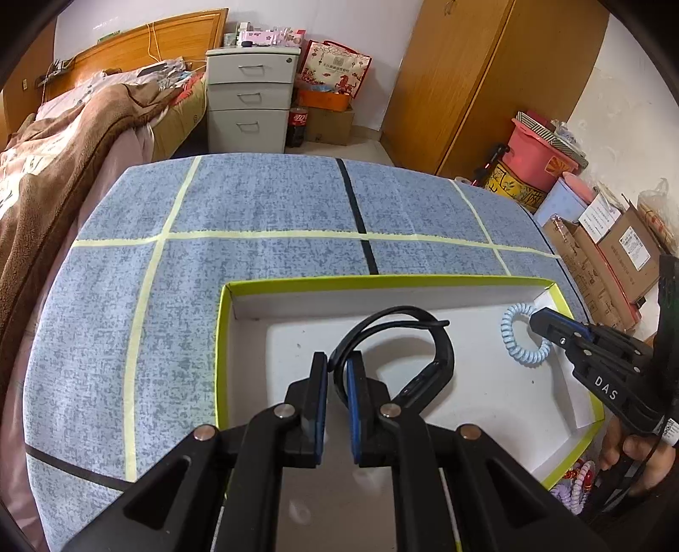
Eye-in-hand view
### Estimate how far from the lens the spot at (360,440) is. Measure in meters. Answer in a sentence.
The spot at (360,440) lies at roughly 0.065m from the camera.

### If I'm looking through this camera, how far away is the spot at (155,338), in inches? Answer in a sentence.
In this image, the depth of the spot at (155,338) is roughly 4.8in.

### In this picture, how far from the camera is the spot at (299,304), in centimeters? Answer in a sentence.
The distance from the camera to the spot at (299,304) is 14.0cm.

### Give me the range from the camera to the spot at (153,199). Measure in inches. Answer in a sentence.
The camera sees the spot at (153,199) at a depth of 7.1in.

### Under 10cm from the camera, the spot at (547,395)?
Nope

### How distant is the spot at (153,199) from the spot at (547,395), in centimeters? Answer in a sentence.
The 3D distance between the spot at (547,395) and the spot at (153,199) comes to 38.1cm.

